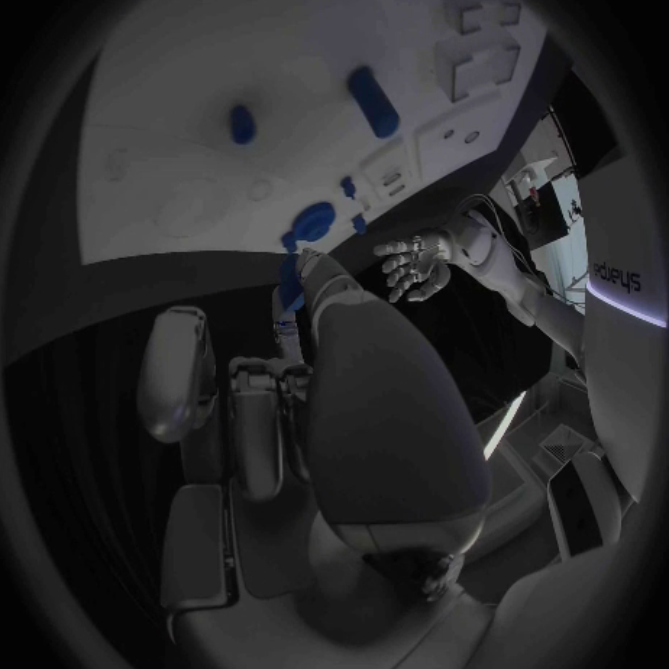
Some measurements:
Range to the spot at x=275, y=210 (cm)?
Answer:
19.3 cm
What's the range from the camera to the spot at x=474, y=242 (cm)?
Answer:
31.5 cm
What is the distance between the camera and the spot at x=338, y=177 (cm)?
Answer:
18.9 cm
